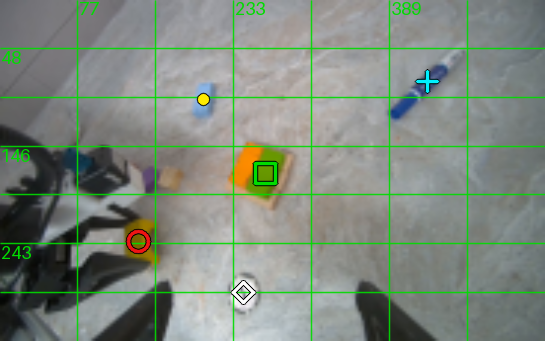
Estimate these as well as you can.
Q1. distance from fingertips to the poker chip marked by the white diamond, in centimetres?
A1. 15.5 centimeters

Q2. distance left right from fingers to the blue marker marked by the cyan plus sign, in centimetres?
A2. 21.7 centimeters to the right

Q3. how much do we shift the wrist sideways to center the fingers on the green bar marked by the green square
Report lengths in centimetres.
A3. 0.7 centimeters to the right

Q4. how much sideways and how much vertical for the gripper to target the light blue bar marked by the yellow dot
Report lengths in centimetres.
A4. 10.0 centimeters to the left, then 5.9 centimeters up

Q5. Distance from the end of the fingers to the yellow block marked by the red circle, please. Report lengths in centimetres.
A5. 23.2 centimeters

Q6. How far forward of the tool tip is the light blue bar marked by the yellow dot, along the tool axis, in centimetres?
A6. 30.4 centimeters

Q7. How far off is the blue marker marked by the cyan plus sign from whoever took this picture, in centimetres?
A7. 24.7 centimeters

